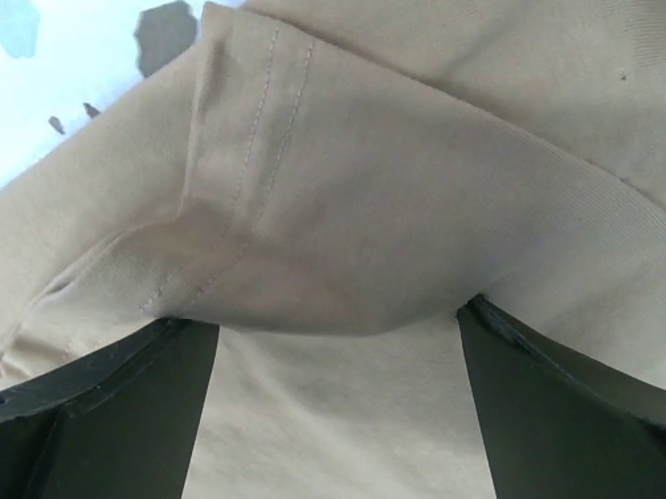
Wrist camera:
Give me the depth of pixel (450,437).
18.1cm

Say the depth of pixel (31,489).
6.2cm

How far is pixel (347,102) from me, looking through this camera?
12.9cm

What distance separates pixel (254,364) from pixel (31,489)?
11.0cm

